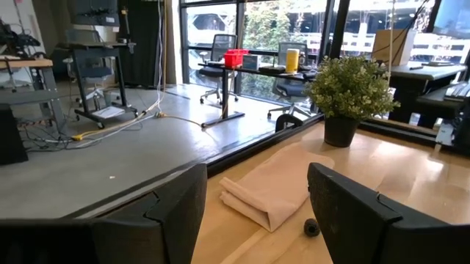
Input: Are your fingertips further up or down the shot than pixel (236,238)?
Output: The fingertips are further up in the shot.
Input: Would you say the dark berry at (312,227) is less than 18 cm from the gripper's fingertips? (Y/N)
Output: N
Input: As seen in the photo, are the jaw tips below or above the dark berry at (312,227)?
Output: In the photo, the jaw tips are above the dark berry at (312,227).
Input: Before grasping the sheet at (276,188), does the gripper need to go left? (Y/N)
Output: N
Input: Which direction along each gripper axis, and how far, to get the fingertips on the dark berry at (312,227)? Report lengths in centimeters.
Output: The gripper should go 9.1 cm to the right, 17.4 cm down and 16.2 cm forward.
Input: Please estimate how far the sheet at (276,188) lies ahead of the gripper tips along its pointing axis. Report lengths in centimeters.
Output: About 25.5 cm, forward only.
